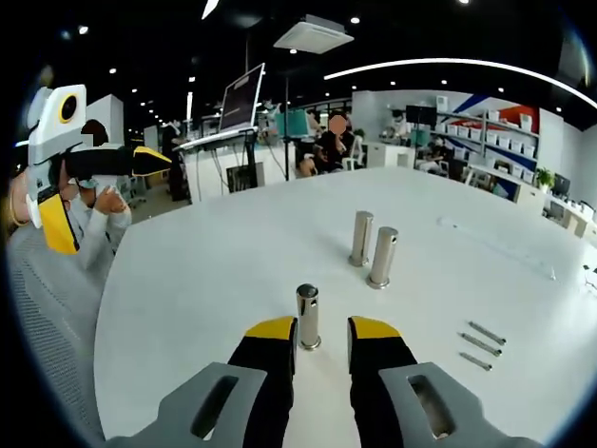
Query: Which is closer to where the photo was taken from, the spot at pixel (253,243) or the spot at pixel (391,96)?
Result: The spot at pixel (253,243)
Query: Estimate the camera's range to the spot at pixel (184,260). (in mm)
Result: 254 millimeters
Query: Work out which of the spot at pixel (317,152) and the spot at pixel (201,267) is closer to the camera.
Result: The spot at pixel (201,267)
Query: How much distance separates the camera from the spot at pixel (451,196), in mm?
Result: 494 millimeters
